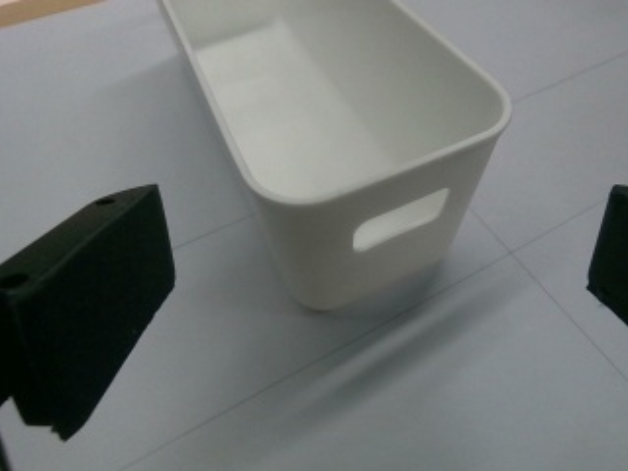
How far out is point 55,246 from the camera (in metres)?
0.07

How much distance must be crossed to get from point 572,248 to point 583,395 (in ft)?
0.25

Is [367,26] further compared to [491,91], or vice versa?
[367,26]

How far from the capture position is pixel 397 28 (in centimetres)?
19.2

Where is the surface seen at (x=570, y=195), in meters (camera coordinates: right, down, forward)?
(0.148, -0.023, 0.233)

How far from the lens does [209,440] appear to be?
18.1cm

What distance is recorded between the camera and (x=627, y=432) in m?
0.16

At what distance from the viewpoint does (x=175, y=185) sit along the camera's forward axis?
0.27m

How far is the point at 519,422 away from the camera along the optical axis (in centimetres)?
16.9

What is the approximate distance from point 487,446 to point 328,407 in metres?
0.07

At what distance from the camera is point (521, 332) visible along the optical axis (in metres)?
0.19

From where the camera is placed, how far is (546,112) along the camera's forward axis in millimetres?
272

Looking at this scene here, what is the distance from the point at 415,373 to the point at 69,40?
1.237ft

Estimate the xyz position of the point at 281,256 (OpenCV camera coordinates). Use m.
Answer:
(-0.012, 0.008, 0.164)

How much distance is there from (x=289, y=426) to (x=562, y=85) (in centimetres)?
28.5

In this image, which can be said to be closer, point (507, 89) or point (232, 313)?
point (232, 313)

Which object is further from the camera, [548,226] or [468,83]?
[548,226]

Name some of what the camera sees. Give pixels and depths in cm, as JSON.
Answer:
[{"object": "bin", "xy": [399, 258], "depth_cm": 18.3}]
